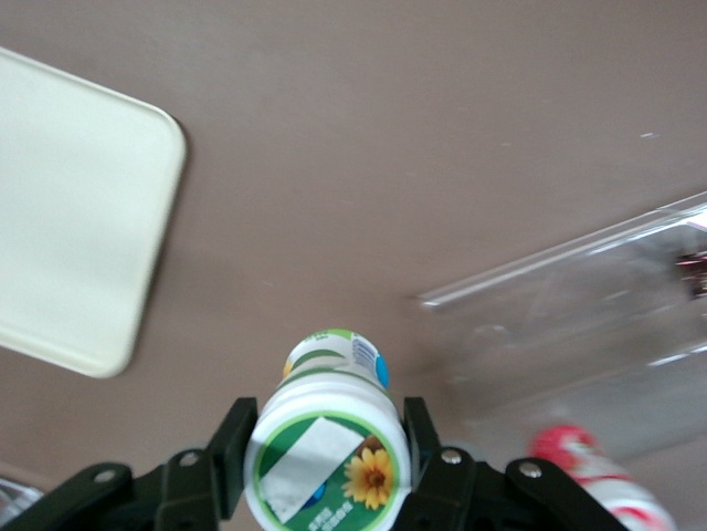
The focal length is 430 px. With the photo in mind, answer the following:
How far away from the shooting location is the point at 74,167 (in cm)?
38.8

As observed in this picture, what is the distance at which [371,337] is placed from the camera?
1.351 ft

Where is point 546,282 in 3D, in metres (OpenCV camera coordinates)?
(0.176, 0.015, 0.397)

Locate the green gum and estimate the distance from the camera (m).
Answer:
(327,441), 0.131 m

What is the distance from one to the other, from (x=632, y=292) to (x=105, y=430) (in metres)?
0.54

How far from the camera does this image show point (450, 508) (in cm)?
8.0

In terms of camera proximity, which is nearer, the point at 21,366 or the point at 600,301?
the point at 600,301

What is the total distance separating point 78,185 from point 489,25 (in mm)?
394

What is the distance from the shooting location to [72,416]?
435 mm

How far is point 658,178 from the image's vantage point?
37.7cm

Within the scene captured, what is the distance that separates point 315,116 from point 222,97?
0.08 metres

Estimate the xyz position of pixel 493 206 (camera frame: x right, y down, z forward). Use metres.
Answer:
(0.122, -0.054, 0.386)

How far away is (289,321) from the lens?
1.349ft

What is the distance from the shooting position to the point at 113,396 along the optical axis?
43.0 cm

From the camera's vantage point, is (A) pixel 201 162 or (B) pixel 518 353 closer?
(A) pixel 201 162

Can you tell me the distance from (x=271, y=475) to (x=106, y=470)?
0.05 meters

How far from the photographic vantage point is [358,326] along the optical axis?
41.0 centimetres

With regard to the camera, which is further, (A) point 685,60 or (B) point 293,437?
(A) point 685,60
